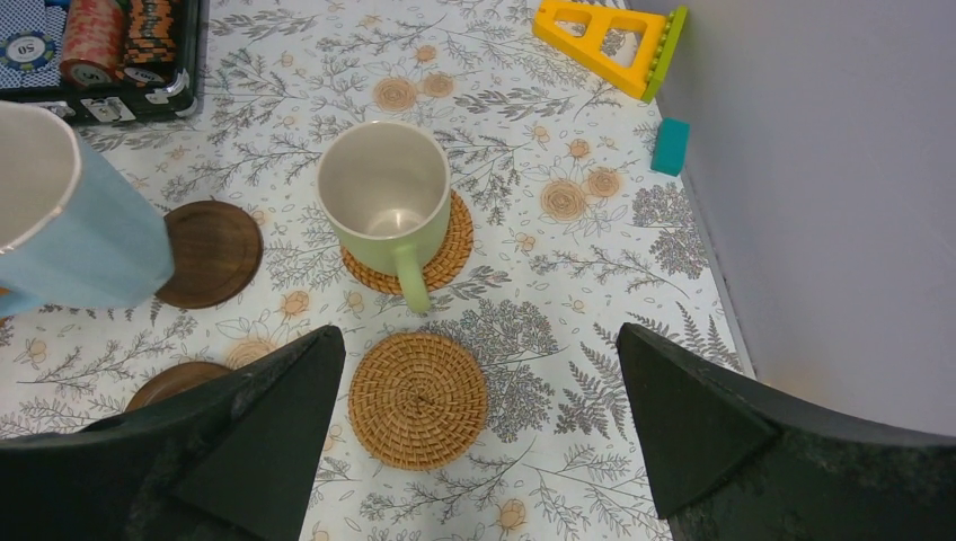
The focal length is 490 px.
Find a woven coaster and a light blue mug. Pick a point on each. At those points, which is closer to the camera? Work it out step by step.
Woven coaster: pixel (419, 391), depth ≈ 35.1 cm
Light blue mug: pixel (85, 241), depth ≈ 24.0 cm
Depths: 24.0 < 35.1
Closer to the camera: light blue mug
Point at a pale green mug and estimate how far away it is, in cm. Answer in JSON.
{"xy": [383, 163], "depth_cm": 32.9}
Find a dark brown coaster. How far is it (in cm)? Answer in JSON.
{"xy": [213, 231], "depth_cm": 38.2}
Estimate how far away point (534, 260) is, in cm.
39.9
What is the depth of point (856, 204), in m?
0.305
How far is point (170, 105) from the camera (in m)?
0.398
